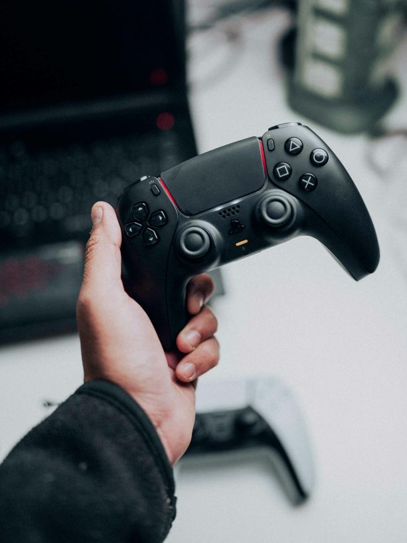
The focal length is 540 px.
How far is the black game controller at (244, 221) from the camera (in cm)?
37.6
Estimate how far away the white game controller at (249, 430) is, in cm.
45.5
